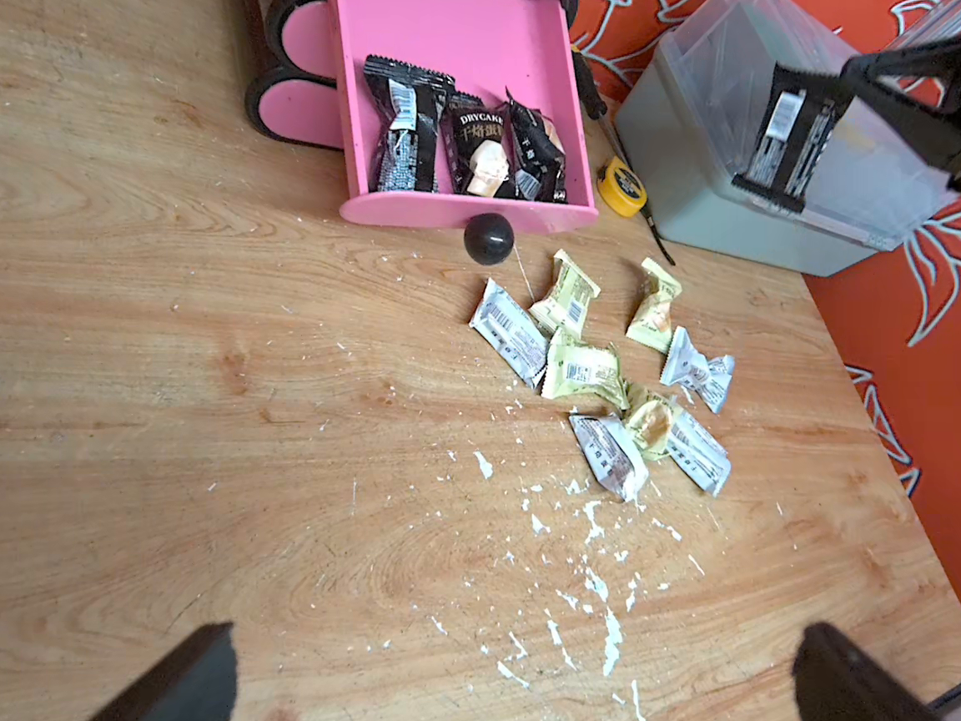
- Suppose the gripper picks items starting from the bottom of the frame and working up. Which of the white packet at <608, 446> or the black packet at <413, 91> does it pick first?
- The white packet.
- From the camera's view, a person staring at the white packet at <608, 446> hears 'look at the black packet at <413, 91>'. Which way do they turn, left or right?
- Left.
- Swiping the white packet at <608, 446> toward the gripper: right or left, from the camera's view?
- Left.
- After rotating the image 180 degrees, would the white packet at <608, 446> be shown higher than the black packet at <413, 91>?
- Yes.
